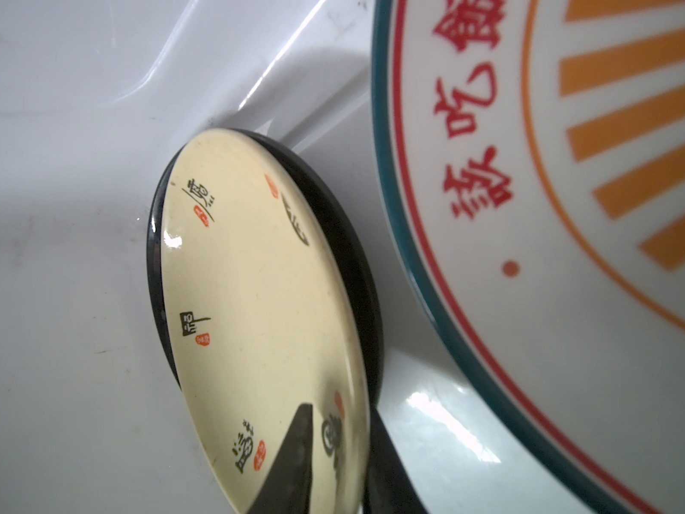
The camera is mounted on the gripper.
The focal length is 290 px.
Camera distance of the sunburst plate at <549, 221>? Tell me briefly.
Around 61 millimetres.
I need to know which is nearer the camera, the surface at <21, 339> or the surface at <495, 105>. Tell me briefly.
The surface at <495, 105> is closer.
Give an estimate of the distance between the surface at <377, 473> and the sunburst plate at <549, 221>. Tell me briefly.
Approximately 64 millimetres.
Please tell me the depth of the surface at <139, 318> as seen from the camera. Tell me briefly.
Close to 188 millimetres.
